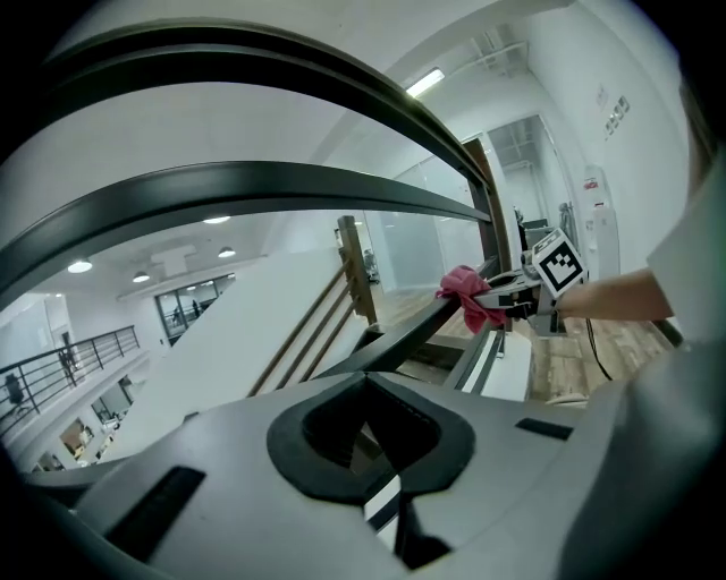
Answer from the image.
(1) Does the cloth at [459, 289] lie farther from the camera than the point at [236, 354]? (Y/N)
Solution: N.
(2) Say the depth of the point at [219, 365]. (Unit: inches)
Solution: Around 46.2 inches.
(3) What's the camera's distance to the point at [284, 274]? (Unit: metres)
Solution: The camera is 1.592 metres from the point at [284, 274].
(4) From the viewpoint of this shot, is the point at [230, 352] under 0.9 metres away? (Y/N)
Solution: N.
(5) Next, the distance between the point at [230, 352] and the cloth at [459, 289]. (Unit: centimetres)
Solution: Looks like 177.3 centimetres.
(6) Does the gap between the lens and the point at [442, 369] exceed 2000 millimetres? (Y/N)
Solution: N.
